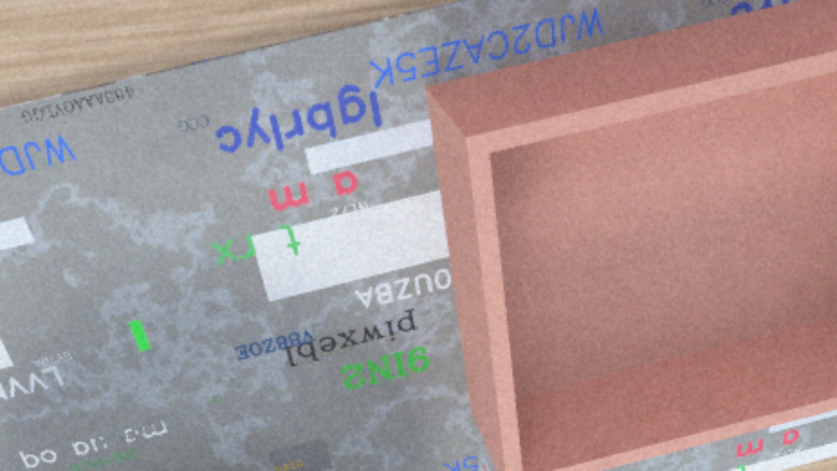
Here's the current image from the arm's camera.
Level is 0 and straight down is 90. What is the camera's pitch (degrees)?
61

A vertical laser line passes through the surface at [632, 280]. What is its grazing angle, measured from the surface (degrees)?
90

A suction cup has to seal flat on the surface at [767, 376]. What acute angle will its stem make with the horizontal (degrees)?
0

